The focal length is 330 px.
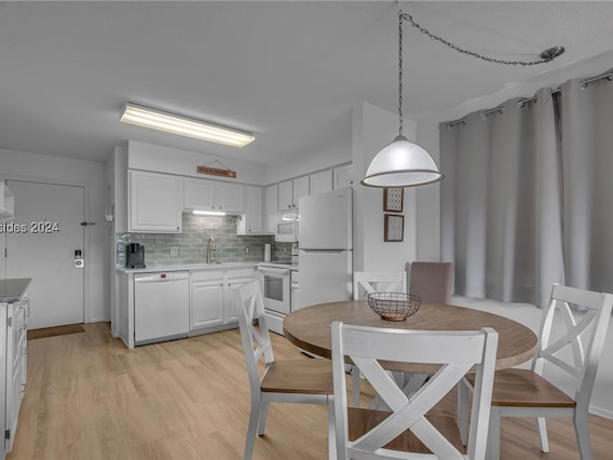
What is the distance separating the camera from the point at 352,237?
3.06 m

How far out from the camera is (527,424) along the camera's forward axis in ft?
6.84

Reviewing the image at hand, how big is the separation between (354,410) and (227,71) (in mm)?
2305

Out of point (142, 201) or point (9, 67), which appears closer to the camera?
point (9, 67)

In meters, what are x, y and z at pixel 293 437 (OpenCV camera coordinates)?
(-0.08, 1.28, 2.02)

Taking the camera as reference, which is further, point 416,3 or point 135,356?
point 135,356

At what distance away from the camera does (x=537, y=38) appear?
196cm

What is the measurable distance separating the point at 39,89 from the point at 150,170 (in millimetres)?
1466

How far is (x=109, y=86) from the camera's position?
8.62ft

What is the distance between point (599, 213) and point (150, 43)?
3129 millimetres

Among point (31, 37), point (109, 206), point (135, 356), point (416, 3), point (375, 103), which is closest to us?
point (416, 3)

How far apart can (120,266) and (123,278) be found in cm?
24

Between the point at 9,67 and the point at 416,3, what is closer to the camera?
the point at 416,3

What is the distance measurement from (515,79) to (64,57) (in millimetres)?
3249

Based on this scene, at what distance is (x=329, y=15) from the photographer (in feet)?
5.85

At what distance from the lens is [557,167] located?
7.63 ft

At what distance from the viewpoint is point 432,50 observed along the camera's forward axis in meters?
2.12

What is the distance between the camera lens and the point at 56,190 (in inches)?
188

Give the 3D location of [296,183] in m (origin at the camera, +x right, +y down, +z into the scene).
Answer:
(-0.13, -0.65, 4.54)

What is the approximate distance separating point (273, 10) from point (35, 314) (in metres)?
5.12

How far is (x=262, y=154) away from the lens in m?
4.65

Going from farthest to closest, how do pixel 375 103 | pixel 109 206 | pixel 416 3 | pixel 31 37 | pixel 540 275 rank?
pixel 109 206
pixel 375 103
pixel 540 275
pixel 31 37
pixel 416 3

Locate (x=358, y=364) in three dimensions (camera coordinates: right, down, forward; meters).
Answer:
(0.15, 0.39, 0.95)
